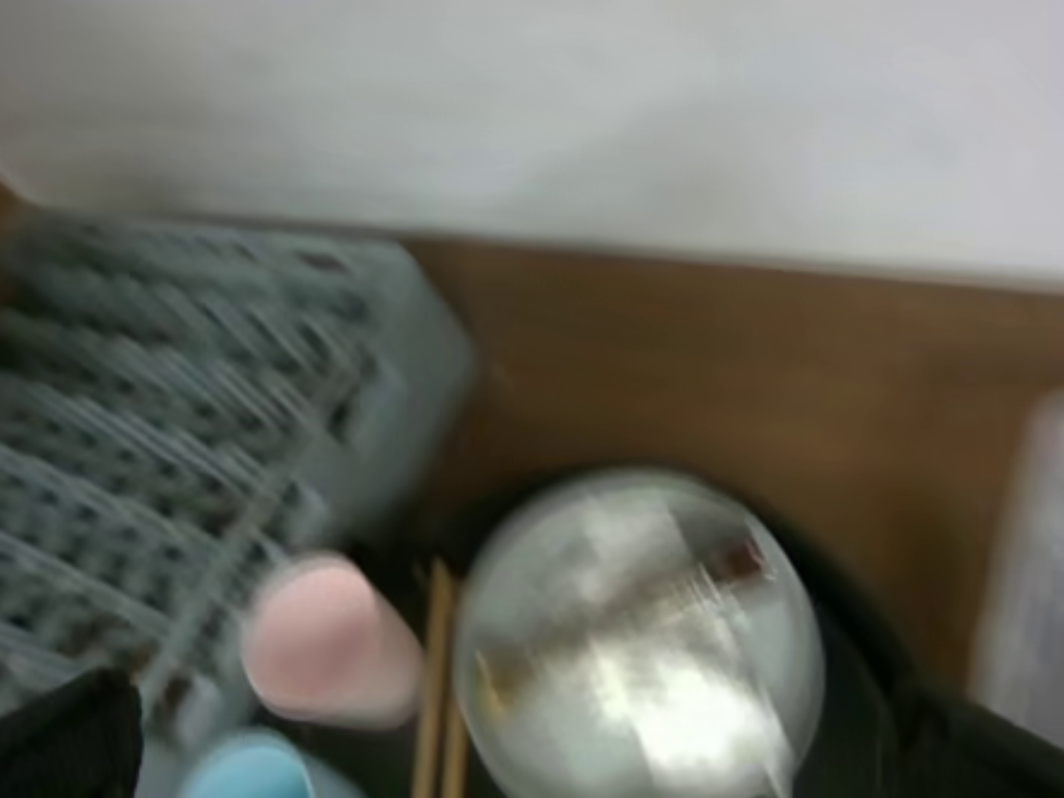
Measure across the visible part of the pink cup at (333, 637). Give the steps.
Real size ≈ 8.1 cm
Edge pixels: (322, 723), (344, 558)
Size in the image = √((344 − 322)² + (723 − 558)²) = 166 px
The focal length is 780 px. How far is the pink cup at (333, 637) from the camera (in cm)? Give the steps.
Depth = focal length × real size ÷ size in the image = 780 × 8.1 ÷ 166 = 38.1 cm
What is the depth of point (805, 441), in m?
0.451
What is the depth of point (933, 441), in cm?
42.5
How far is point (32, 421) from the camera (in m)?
0.690
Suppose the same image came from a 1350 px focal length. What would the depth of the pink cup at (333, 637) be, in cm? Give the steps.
Depth = focal length × real size ÷ size in the image = 1350 × 8.1 ÷ 166 = 65.9 cm
